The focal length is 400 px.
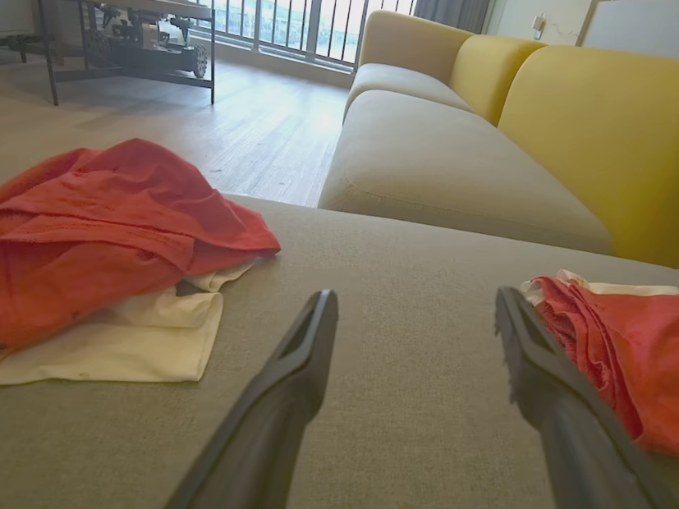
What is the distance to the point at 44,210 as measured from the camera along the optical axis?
29.9 cm

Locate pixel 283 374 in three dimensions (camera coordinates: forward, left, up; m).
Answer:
(0.081, 0.010, -0.023)

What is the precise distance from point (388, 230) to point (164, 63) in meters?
2.40

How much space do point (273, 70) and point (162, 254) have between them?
3413mm

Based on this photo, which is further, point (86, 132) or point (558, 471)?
point (86, 132)

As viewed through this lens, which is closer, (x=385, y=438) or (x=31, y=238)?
(x=385, y=438)

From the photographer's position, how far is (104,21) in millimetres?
2291

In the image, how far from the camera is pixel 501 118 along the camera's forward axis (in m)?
1.47

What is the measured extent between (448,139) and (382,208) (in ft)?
1.42

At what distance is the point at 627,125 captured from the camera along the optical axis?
0.76 meters

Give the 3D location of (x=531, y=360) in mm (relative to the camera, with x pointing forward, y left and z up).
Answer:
(74, -37, -21)

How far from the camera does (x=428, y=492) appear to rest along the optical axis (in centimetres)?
21.4

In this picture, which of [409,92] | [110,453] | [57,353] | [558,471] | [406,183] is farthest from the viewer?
[409,92]

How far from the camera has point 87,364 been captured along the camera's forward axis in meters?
0.26

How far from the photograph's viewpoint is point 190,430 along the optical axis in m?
0.23

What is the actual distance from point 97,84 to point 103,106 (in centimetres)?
37.3

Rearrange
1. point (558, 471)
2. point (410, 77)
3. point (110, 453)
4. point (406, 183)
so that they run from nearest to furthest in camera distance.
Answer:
point (558, 471)
point (110, 453)
point (406, 183)
point (410, 77)

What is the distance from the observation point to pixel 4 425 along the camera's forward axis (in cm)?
23.1

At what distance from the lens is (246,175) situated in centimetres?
147.9

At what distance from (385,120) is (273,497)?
109.5cm

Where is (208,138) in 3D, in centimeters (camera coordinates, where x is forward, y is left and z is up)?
(172.7, 52.1, 47.3)

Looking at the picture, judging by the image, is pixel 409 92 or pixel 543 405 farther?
pixel 409 92

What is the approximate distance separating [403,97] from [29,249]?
1.37m
